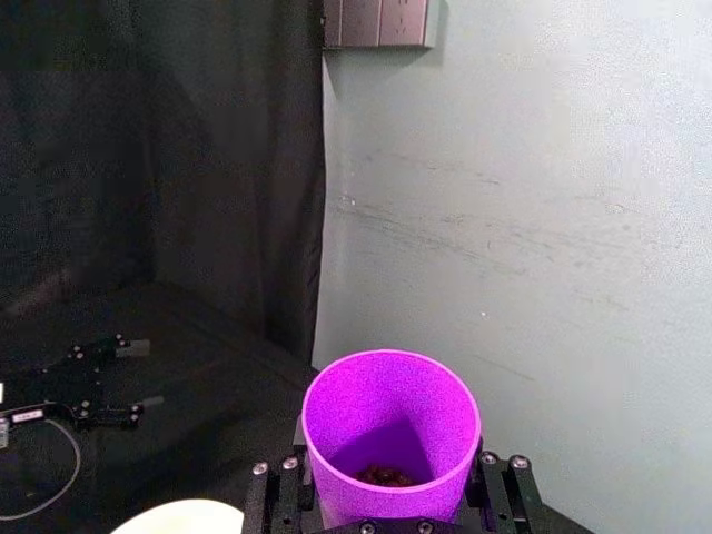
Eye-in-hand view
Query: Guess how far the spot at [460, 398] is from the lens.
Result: 144 millimetres
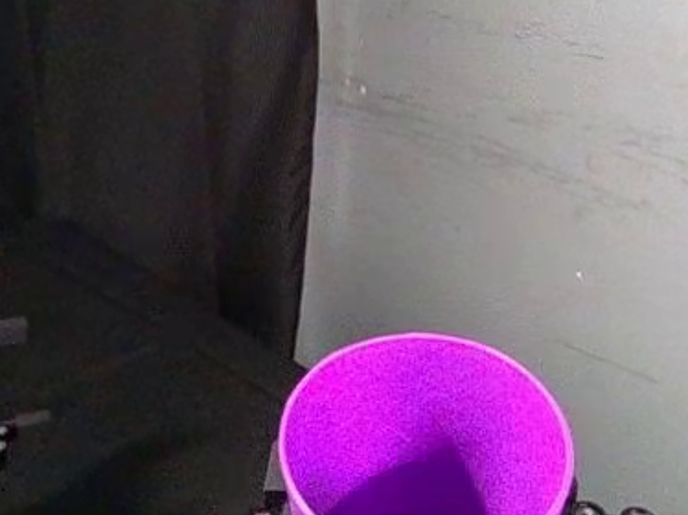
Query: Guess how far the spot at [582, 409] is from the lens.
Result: 838 millimetres
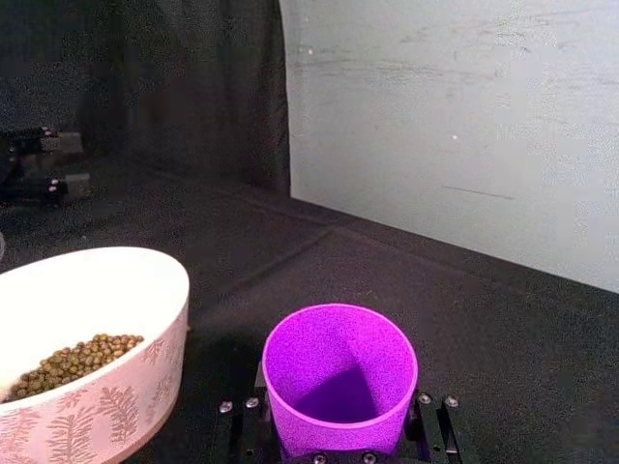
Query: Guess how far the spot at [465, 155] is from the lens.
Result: 645 millimetres
